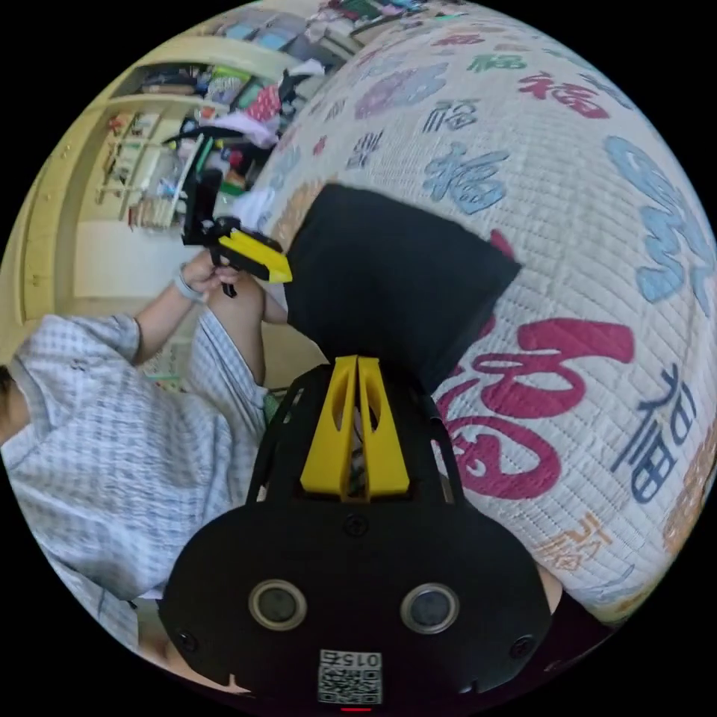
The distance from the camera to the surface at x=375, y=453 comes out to 69 mm.
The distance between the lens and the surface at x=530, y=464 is 102 mm.
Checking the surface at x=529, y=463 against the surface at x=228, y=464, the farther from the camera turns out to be the surface at x=228, y=464.
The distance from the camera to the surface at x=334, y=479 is 60 mm.
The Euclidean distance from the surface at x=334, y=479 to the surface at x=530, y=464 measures 131 mm.
